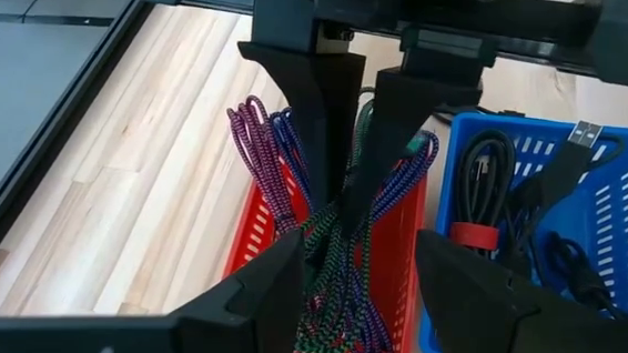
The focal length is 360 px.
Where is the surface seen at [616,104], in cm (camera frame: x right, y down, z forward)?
(24.0, -5.7, 27.3)

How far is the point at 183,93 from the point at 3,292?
0.24 meters

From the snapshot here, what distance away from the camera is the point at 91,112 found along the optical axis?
1.333 ft

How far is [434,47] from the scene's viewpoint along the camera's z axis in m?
0.11

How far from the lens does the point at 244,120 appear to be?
23.7cm

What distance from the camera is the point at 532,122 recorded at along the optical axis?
0.22m

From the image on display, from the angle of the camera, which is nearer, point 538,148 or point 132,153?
point 538,148

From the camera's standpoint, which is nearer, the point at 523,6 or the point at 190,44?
the point at 523,6

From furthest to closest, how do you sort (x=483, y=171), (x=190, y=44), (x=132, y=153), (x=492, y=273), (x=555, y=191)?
(x=190, y=44) > (x=132, y=153) > (x=483, y=171) > (x=555, y=191) > (x=492, y=273)

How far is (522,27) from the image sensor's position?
3.88 inches

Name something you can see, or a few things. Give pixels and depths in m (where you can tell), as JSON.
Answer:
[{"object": "red basket", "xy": [399, 259]}, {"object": "blue basket", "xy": [627, 214], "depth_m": 0.201}, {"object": "USB plug", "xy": [581, 134], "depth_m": 0.182}]

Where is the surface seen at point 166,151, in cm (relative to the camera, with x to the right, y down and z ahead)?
(-14.2, -2.4, 35.5)

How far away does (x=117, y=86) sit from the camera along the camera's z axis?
41.9cm

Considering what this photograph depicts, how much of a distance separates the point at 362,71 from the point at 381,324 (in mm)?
143

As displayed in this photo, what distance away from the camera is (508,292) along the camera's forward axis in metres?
0.07

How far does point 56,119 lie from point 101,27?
6.894 ft

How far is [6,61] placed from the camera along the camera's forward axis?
7.004ft

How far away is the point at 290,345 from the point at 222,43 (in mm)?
393
